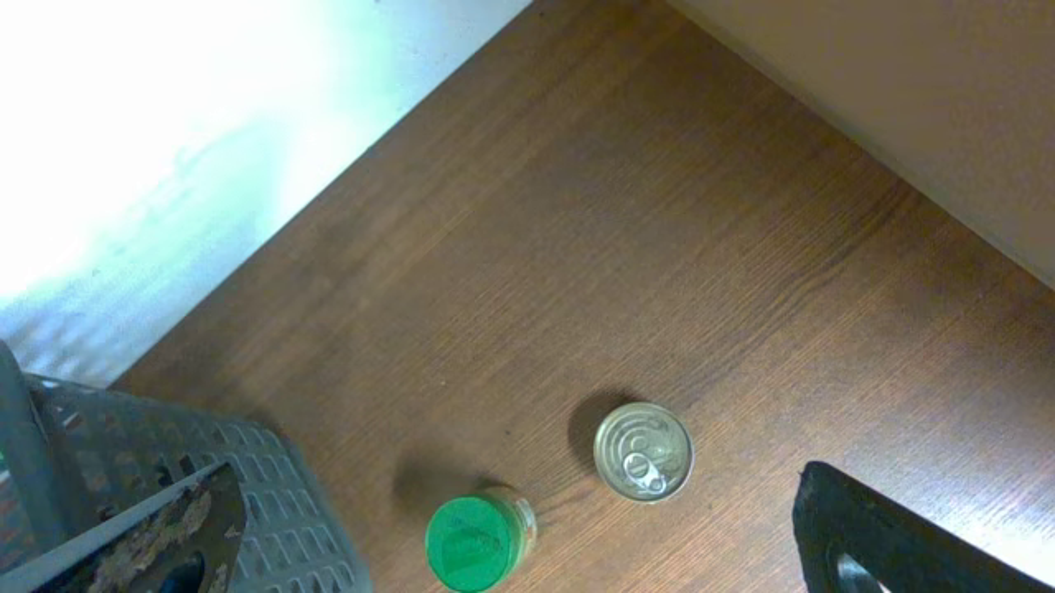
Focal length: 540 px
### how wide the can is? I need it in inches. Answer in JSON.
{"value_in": 3.0}

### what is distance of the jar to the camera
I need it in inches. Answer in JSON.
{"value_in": 14.9}

